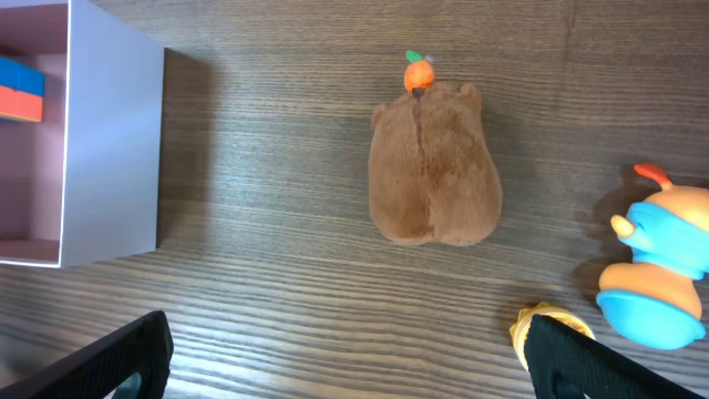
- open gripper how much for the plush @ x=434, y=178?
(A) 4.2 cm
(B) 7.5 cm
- B
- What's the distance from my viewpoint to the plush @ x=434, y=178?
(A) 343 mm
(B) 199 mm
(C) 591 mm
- B
